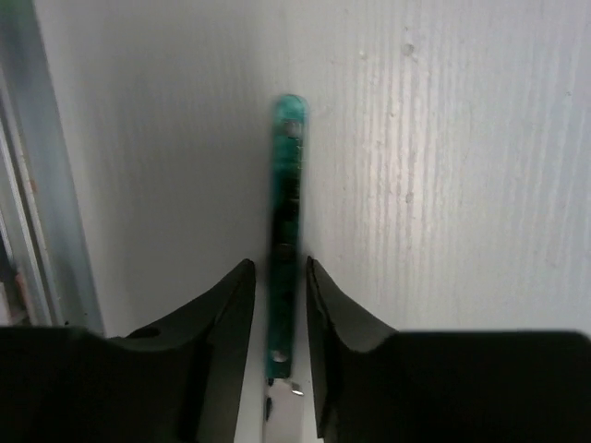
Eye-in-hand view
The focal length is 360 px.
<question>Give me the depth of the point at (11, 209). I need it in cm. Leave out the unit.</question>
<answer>14.7</answer>
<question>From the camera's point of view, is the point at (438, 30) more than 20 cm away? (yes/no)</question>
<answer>no</answer>
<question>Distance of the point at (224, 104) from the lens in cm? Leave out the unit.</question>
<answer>13.4</answer>
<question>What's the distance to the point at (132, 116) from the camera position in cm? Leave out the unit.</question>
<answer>13.7</answer>
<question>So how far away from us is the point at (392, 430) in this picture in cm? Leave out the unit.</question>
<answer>3.5</answer>
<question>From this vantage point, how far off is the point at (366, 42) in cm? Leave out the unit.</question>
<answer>12.8</answer>
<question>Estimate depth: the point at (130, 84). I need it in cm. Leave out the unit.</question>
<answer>13.4</answer>
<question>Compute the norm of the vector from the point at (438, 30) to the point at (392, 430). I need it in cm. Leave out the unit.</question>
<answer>13.4</answer>
